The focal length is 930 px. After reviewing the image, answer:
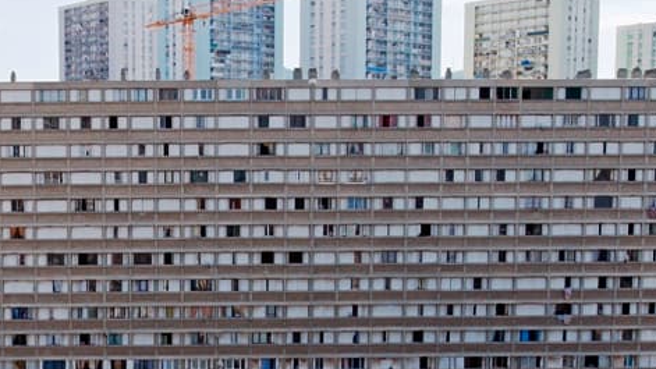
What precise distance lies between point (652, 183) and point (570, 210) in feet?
19.5

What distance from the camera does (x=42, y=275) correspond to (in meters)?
62.2

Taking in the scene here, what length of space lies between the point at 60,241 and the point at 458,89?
1120 inches

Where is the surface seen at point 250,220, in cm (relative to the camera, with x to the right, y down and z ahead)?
(-525, 244, 6265)

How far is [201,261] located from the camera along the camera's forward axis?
62.7m

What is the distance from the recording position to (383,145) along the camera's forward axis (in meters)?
62.8

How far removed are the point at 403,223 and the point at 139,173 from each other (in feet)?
58.9

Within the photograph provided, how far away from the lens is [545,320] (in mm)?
63948

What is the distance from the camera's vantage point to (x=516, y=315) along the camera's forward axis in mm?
64027

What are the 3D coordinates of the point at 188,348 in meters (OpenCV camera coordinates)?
(-9.44, 11.13, 62.85)

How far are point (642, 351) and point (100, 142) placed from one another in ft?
130

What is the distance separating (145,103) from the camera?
2436 inches

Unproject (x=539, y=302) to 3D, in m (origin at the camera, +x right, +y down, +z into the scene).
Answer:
(14.55, 8.14, 63.86)

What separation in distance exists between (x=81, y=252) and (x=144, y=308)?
559cm

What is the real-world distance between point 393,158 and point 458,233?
6.84m

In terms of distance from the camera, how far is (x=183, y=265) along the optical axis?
205 feet

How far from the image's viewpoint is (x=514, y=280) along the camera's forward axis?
6379 cm

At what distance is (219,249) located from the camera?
62657 millimetres
